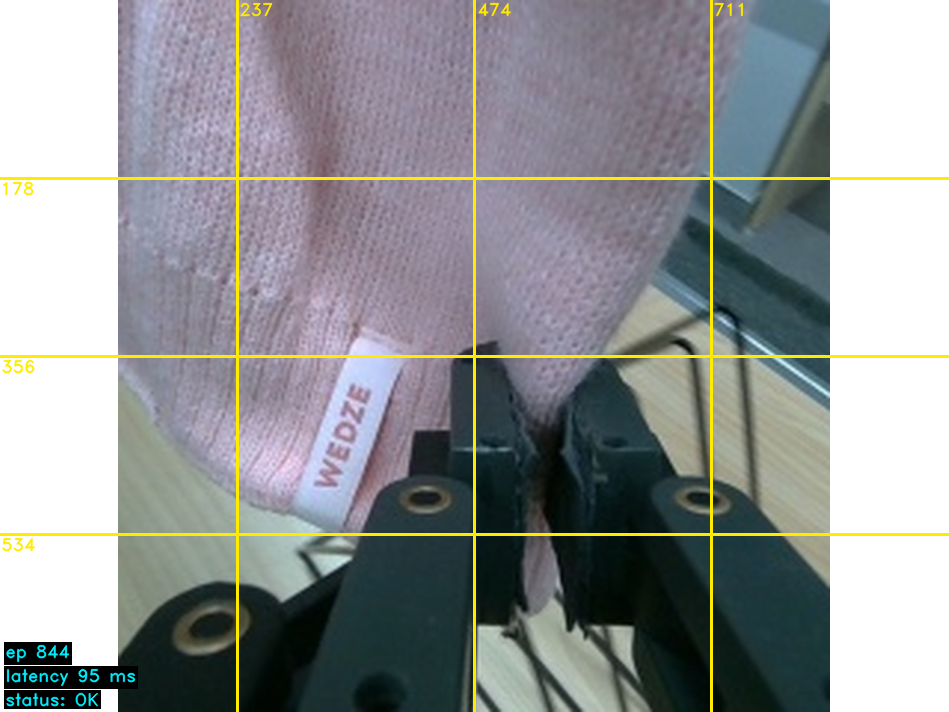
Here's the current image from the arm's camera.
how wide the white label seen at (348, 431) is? roughly 1.1 centimetres
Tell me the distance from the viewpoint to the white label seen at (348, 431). 13.4 centimetres or so.
